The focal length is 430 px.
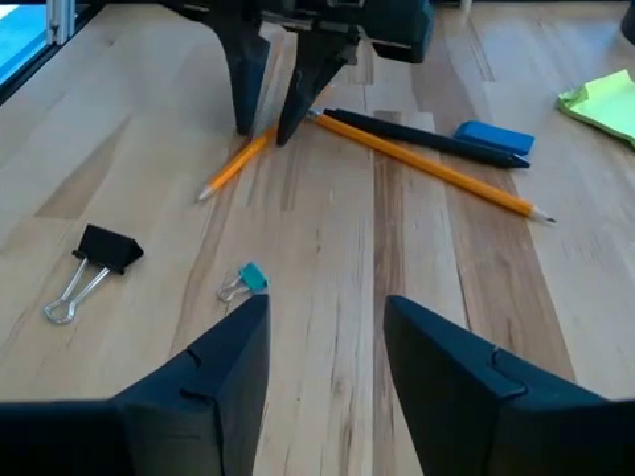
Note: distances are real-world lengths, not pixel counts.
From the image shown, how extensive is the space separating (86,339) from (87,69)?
0.297 metres

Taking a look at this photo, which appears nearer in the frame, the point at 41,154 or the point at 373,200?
the point at 373,200

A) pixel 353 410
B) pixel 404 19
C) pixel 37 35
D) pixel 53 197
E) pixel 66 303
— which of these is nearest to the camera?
pixel 353 410

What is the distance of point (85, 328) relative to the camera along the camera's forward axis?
208 mm

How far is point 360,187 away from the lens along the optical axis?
27.7 centimetres

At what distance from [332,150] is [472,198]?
3.88 inches

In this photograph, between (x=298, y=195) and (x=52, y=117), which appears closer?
(x=298, y=195)

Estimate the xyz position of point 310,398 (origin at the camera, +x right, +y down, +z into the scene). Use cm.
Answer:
(-0.3, 7.0, 18.6)

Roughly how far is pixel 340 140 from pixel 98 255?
17.8 cm

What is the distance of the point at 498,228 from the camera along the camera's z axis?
0.829ft

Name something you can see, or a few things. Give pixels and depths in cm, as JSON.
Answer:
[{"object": "blue block", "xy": [494, 136], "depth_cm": 30.0}, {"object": "small teal clip", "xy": [252, 279], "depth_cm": 22.6}, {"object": "dark pen", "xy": [430, 136], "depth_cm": 30.0}]

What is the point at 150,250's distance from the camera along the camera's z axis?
24.1 centimetres

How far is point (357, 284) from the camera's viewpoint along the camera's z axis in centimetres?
22.6

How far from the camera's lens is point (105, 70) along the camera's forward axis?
0.387 meters

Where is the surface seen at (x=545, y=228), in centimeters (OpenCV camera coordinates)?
(13.0, -0.6, 25.3)

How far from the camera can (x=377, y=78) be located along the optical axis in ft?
1.206

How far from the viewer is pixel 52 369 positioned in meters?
0.193

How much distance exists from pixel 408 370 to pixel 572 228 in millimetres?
208
